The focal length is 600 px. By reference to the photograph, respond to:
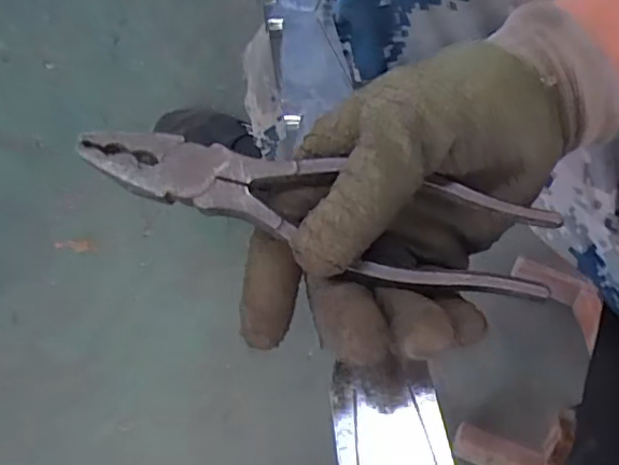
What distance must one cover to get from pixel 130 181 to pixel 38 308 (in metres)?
0.585

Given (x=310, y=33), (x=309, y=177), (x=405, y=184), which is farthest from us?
(x=310, y=33)

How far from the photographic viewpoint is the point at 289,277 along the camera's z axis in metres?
0.239

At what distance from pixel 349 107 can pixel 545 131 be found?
8.3 centimetres

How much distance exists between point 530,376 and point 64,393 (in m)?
0.561

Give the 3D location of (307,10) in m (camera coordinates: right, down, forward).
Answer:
(-0.001, -0.153, 0.414)

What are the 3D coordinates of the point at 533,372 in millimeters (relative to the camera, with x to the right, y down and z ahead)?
(272, 171, 732)

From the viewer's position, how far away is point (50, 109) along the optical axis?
817mm

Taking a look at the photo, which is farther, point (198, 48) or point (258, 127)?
point (198, 48)

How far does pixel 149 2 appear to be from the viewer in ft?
2.787

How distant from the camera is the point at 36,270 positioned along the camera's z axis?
2.506 feet

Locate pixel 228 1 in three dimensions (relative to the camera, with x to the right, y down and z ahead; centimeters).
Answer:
(-11.1, -31.7, 82.6)

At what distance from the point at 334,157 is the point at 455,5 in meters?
0.164

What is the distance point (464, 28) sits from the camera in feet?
1.150

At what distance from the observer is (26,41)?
2.750 feet

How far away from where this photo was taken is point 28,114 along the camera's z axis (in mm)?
809

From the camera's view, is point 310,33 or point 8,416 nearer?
point 310,33

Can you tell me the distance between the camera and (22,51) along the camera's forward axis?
32.74 inches

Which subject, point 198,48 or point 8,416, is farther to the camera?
point 198,48

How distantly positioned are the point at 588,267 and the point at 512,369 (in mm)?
349

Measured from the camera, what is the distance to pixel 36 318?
0.750 meters

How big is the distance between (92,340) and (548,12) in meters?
0.641

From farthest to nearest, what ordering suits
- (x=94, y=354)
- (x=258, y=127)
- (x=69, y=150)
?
1. (x=69, y=150)
2. (x=94, y=354)
3. (x=258, y=127)
